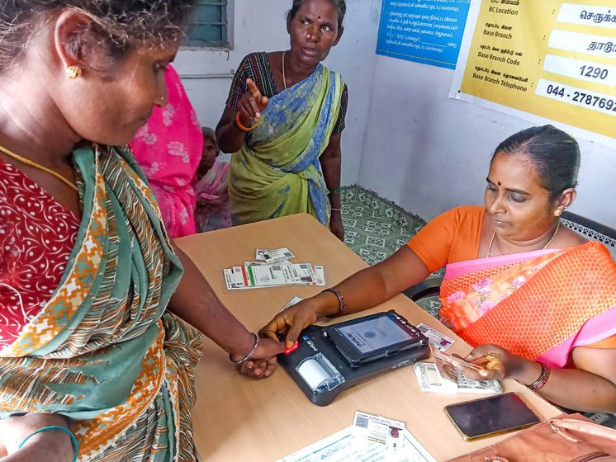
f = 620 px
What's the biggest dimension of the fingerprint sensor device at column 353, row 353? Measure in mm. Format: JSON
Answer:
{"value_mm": 230}
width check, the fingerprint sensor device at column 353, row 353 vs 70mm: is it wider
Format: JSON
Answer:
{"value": true}
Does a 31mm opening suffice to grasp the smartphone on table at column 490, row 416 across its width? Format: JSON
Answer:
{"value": false}
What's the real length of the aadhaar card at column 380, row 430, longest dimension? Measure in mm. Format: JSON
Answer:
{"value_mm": 82}
